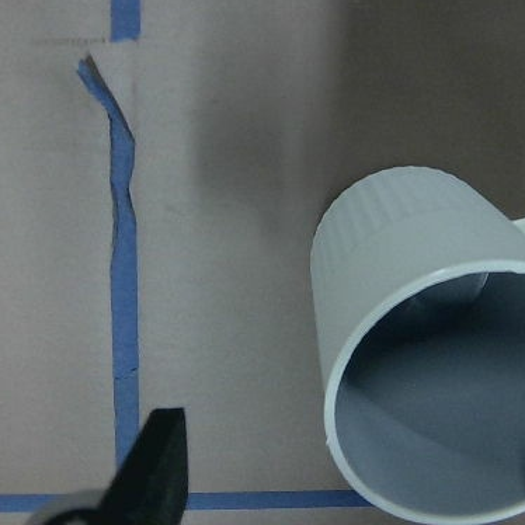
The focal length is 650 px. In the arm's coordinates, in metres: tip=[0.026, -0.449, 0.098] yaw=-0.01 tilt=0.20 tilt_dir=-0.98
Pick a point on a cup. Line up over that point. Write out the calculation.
Cup: at (468, 353)
Spot straight below the gripper: (331, 263)
Gap right in the image ~ 0.047 m
Gap up in the image ~ -0.028 m
Image right, in the arm's axes = (cos(yaw), sin(yaw)) = (cos(-0.01), sin(-0.01)) = (1.000, -0.010)
Image up, in the arm's axes = (-sin(yaw), cos(yaw)) = (0.010, 1.000)
Move = gap right * image right + gap up * image up = 0.047 * (1.000, -0.010) + (-0.028) * (0.010, 1.000) = (0.047, -0.028) m
Target = tip + move = (0.026, -0.449) + (0.047, -0.028) = (0.073, -0.477) m
Length of the move = sqrt(0.047**2 + (-0.028)**2) = 0.055 m
Lined up to begin with (within 0.02 m)? 0.055 >= 0.02, so no
